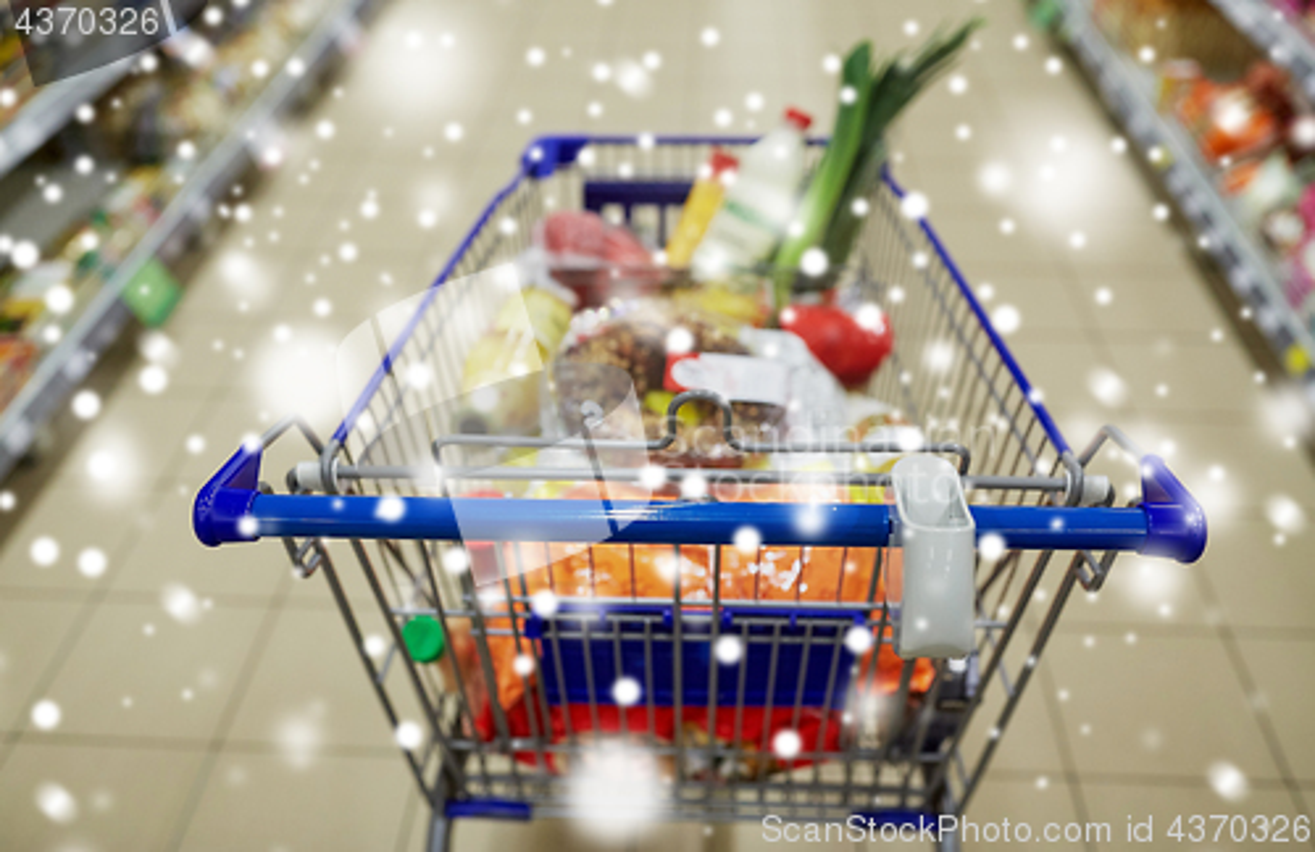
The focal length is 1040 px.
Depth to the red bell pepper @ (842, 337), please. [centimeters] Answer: 87.9 centimeters
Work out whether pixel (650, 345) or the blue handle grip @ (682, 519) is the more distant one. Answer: Pixel (650, 345)
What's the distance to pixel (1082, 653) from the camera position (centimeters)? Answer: 108.8 centimeters
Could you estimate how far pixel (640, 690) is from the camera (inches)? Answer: 27.8 inches
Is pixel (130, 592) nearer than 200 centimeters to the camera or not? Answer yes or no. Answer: Yes
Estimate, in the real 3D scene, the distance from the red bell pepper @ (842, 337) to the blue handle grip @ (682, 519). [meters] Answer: 0.405 meters
